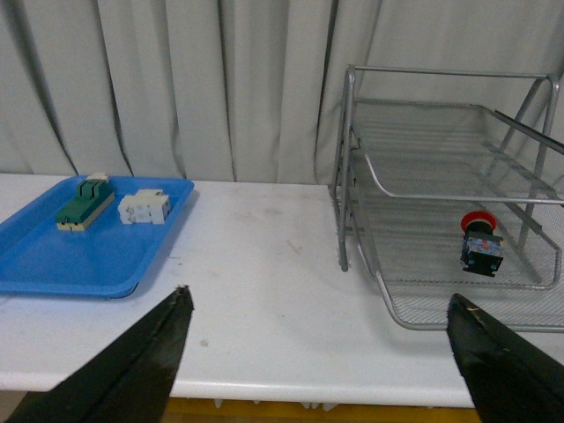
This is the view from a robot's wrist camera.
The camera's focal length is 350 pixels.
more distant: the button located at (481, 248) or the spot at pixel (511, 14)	spot at pixel (511, 14)
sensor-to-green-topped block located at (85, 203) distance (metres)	0.631
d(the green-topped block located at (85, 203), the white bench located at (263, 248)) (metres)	0.342
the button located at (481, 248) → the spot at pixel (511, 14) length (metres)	0.429
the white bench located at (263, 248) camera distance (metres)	0.557
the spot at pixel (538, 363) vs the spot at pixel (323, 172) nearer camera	spot at pixel (538, 363)
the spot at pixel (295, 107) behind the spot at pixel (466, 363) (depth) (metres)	0.557
